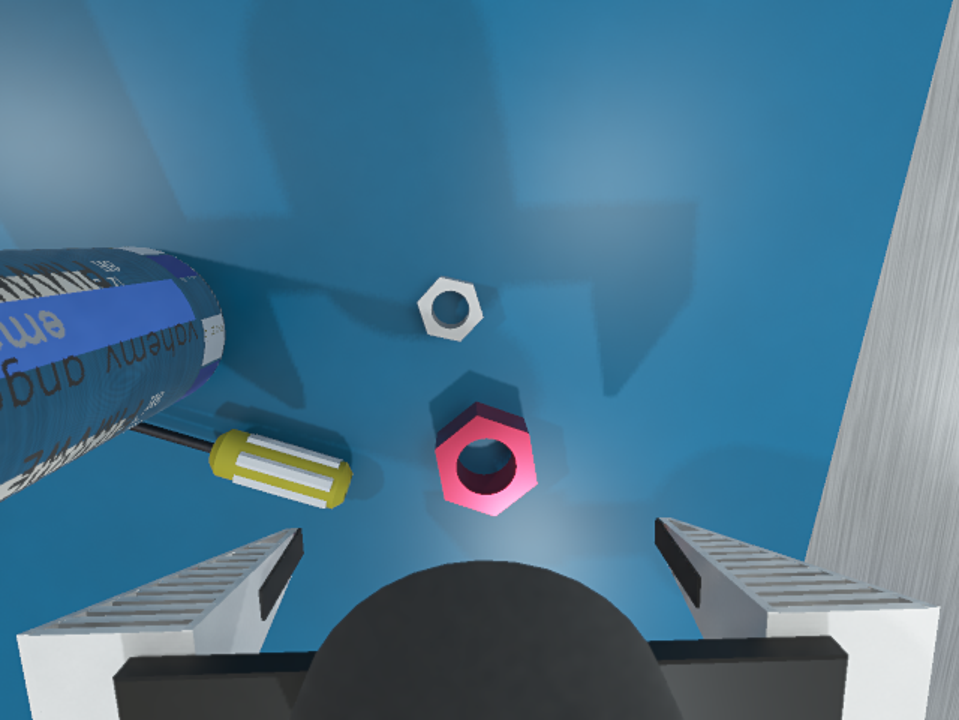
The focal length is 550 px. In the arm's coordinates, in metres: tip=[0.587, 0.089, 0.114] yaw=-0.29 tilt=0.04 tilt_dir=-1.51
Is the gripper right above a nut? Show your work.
Nut: at (484, 485)
Going straight down, the gripper lands at: (475, 470)
Error right in the image ≈ 0.002 m
Error up in the image ≈ -0.001 m
Image right, in the arm's axes = (cos(yaw), sin(yaw)) = (cos(-0.29), sin(-0.29)) = (0.958, -0.286)
Image up, in the arm's axes = (-sin(yaw), cos(yaw)) = (0.286, 0.958)
Move = error right × image right + error up × image up = 0.002 × (0.958, -0.286) + (-0.001) × (0.286, 0.958) = (0.002, -0.002) m
Target = tip + move = (0.587, 0.089) + (0.002, -0.002) = (0.589, 0.087) m
Length of the move = √(0.002² + (-0.002)²) = 0.003 m
Lined up (within 0.02 m)? 0.003 < 0.02, so yes
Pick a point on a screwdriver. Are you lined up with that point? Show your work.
Screwdriver: at (268, 465)
Going straight down, the gripper lands at: (475, 470)
Error right in the image ≈ -0.070 m
Error up in the image ≈ 0.013 m
Image right, in the arm's axes = (cos(yaw), sin(yaw)) = (cos(-0.29), sin(-0.29)) = (0.958, -0.286)
Image up, in the arm's axes = (-sin(yaw), cos(yaw)) = (0.286, 0.958)
Move = error right × image right + error up × image up = -0.070 × (0.958, -0.286) + 0.013 × (0.286, 0.958) = (-0.063, 0.032) m
Target = tip + move = (0.587, 0.089) + (-0.063, 0.032) = (0.524, 0.121) m
Length of the move = √((-0.063)² + 0.032²) = 0.071 m
Lined up (within 0.02 m)? 0.071 ≥ 0.02, so no
